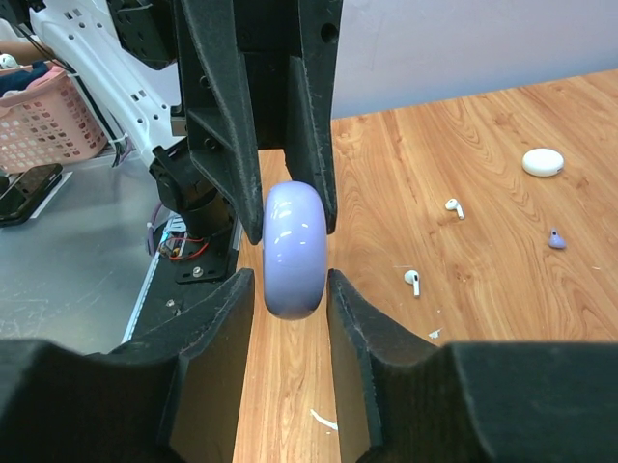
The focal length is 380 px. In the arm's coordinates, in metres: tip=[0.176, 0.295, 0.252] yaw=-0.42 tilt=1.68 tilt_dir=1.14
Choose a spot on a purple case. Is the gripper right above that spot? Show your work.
Purple case: at (294, 231)
Going straight down, the gripper lands at: (289, 278)
Offset right in the image ~ 0.009 m
Offset up in the image ~ -0.012 m, ignoring height (the point only appears above the landing spot because of the viewpoint)
Image right, in the arm's axes = (cos(yaw), sin(yaw)) = (cos(-0.42), sin(-0.42)) = (0.913, -0.408)
Image up, in the arm's axes = (-sin(yaw), cos(yaw)) = (0.408, 0.913)
Move = offset right * image right + offset up * image up = 0.009 * (0.913, -0.408) + (-0.012) * (0.408, 0.913) = (0.003, -0.015) m
Goal = tip + move = (0.176, 0.295) + (0.003, -0.015) = (0.179, 0.280) m
Length of the move = sqrt(0.003**2 + (-0.015)**2) = 0.015 m
Lined up (within 0.02 m)? 0.015 < 0.02, so yes
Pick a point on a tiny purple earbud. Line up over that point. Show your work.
Tiny purple earbud: at (555, 238)
Going straight down, the gripper lands at: (289, 278)
Offset right in the image ~ 0.257 m
Offset up in the image ~ 0.206 m
Image right, in the arm's axes = (cos(yaw), sin(yaw)) = (cos(-0.42), sin(-0.42)) = (0.913, -0.408)
Image up, in the arm's axes = (-sin(yaw), cos(yaw)) = (0.408, 0.913)
Move = offset right * image right + offset up * image up = 0.257 * (0.913, -0.408) + 0.206 * (0.408, 0.913) = (0.319, 0.083) m
Goal = tip + move = (0.176, 0.295) + (0.319, 0.083) = (0.495, 0.378) m
Length of the move = sqrt(0.319**2 + 0.083**2) = 0.330 m
Already lined up (within 0.02 m)? 0.330 >= 0.02, so no
